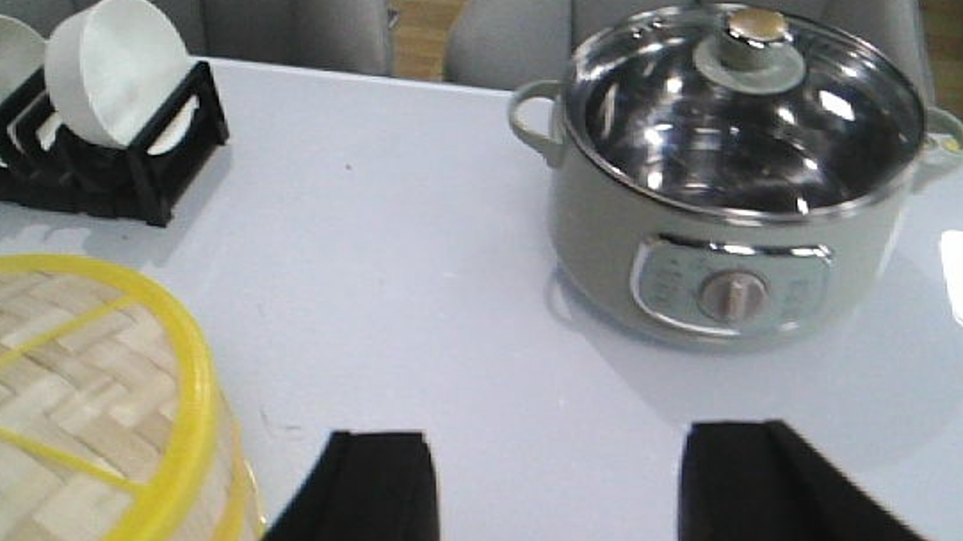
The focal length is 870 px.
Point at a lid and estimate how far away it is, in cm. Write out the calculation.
Location: (814, 104)
Endpoints: (563, 93), (922, 128)
Span in pixels = √((922 - 563)² + (128 - 93)²) = 361 px
Actual span ≈ 23.5 cm
Depth = focal length × actual span / span in pixels = 870 × 23.5 / 361 = 56.6 cm
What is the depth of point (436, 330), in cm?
63.0
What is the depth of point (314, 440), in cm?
56.2
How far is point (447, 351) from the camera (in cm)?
61.6
